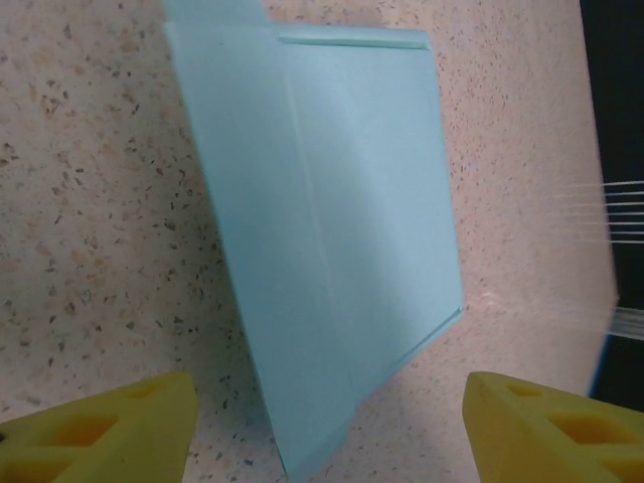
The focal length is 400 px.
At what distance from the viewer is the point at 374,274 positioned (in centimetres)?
17.1

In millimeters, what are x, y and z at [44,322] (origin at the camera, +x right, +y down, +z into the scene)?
(-90, 25, 125)

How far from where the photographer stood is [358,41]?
6.25 inches

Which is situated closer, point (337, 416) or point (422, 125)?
point (337, 416)

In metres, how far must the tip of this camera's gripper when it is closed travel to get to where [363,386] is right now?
0.08

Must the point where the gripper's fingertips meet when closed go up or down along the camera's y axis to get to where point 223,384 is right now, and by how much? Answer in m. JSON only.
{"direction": "down", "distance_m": 0.026}

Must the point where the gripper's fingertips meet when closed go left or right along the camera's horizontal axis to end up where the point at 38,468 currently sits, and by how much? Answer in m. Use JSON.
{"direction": "left", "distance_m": 0.044}

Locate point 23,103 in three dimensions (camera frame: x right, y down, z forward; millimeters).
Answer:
(-92, -43, 119)

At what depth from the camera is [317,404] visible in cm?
14.7

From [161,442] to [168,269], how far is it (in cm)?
8.6

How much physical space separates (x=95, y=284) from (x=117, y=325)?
1.7 centimetres

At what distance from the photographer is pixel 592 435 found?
0.07 metres

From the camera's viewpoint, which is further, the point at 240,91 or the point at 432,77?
the point at 432,77

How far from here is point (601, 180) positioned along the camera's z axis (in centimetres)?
58.6

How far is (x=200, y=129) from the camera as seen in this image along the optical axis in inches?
4.36

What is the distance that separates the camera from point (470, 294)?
323mm

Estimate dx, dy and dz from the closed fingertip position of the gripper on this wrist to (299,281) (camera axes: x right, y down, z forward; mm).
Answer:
(-10, -22, 46)

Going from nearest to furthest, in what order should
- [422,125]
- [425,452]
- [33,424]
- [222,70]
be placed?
[33,424] < [222,70] < [422,125] < [425,452]

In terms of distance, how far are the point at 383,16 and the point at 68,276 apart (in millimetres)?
215

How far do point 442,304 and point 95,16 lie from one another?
0.19m

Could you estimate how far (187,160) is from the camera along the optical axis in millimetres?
155

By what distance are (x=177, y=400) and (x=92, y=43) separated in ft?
0.40

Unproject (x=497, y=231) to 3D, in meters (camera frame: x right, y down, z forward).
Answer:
(0.156, -0.012, 0.351)

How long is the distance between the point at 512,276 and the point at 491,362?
8.5cm

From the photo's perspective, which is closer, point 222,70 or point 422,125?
point 222,70

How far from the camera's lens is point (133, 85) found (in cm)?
14.0

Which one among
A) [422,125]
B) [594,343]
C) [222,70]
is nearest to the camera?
[222,70]
